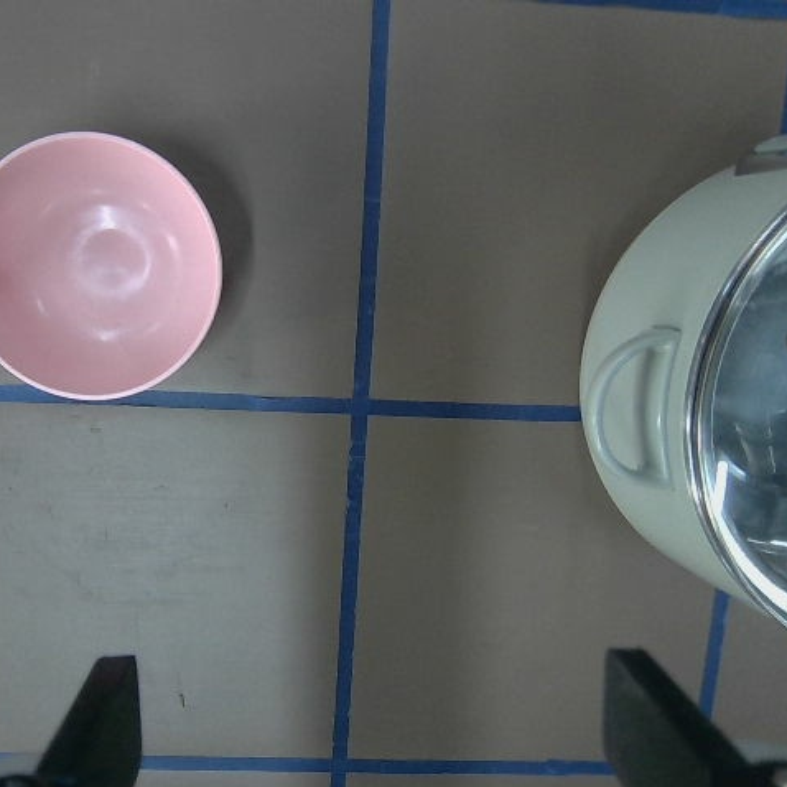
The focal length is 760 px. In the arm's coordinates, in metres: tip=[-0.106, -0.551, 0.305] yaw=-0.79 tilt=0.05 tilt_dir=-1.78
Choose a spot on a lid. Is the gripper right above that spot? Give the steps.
Lid: pixel (759, 374)
Spot straight below the gripper: (313, 420)
Gap right in the image ≈ 0.248 m
Gap up in the image ≈ 0.029 m
Image right, in the arm's axes = (cos(yaw), sin(yaw)) = (cos(-0.79), sin(-0.79)) = (0.704, -0.710)
Image up, in the arm's axes = (-sin(yaw), cos(yaw)) = (0.710, 0.704)
Move = gap right · image right + gap up · image up = 0.248 · (0.704, -0.710) + 0.029 · (0.710, 0.704) = (0.195, -0.156) m
Goal = tip + move = (-0.106, -0.551) + (0.195, -0.156) = (0.089, -0.707) m
Length of the move = √(0.195² + (-0.156)²) = 0.250 m
Lined up (within 0.02 m)? 0.250 ≥ 0.02, so no
